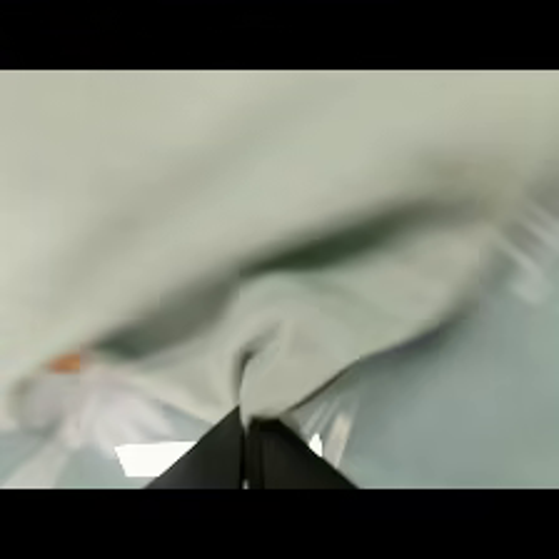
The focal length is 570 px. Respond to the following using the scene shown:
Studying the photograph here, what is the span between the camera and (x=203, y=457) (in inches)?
5.87

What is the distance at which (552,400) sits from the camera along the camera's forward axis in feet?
0.559

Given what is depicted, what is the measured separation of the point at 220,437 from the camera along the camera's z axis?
0.163m

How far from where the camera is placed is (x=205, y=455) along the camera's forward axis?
151mm

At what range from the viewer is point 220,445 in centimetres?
15.7

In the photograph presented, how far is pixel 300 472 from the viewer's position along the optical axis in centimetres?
13.9

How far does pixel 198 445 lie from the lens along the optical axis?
0.521ft

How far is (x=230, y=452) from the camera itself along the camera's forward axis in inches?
5.98
